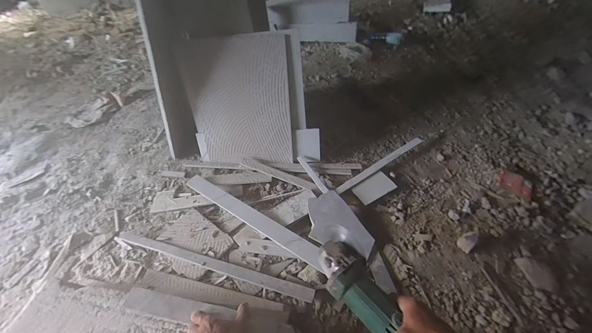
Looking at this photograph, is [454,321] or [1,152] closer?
[454,321]

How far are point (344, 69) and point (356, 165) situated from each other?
0.72 metres

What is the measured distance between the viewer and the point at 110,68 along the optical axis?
1.72 m

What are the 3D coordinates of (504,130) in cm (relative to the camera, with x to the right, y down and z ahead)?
(80.3, -14.0, 98.8)

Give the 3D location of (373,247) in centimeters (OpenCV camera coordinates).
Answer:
(20.8, 21.8, 69.0)

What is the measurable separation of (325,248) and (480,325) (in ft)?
1.39

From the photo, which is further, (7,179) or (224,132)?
(7,179)

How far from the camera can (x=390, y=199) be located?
32.00 inches

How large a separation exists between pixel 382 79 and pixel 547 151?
71.4 cm

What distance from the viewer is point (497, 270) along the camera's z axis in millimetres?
647

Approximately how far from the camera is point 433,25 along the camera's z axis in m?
1.65

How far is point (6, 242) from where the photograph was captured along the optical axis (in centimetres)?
81.9

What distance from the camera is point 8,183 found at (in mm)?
1002

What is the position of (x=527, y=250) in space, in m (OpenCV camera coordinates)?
(0.610, 0.221, 0.678)

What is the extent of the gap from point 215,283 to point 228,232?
147mm

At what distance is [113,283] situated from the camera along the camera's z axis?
2.260 feet

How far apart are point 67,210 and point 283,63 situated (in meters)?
0.88

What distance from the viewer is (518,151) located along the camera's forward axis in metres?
0.91

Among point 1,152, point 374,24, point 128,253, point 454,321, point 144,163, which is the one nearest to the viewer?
point 454,321

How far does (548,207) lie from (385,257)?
538mm

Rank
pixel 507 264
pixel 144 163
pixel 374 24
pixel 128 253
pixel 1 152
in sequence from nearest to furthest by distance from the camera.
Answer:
pixel 507 264 < pixel 128 253 < pixel 144 163 < pixel 1 152 < pixel 374 24

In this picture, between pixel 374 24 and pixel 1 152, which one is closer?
pixel 1 152

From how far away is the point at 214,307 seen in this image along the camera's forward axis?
0.53m
